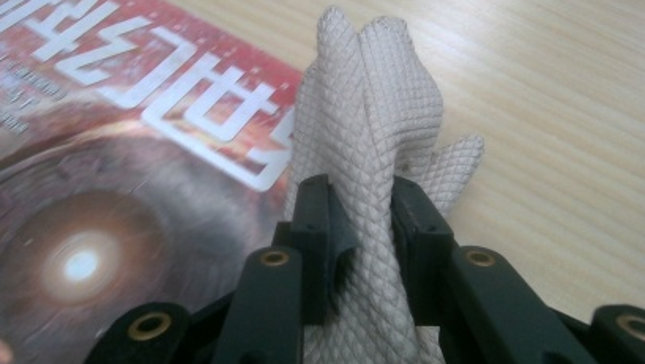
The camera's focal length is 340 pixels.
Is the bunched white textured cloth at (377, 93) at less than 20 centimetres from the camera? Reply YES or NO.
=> YES
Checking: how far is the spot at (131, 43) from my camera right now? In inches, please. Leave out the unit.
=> 5.5
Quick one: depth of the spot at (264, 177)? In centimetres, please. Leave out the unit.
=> 11.9
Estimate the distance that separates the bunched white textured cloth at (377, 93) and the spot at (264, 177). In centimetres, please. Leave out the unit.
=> 5.0
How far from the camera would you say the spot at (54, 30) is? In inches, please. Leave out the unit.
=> 5.5
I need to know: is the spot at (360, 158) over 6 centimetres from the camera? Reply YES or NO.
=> YES
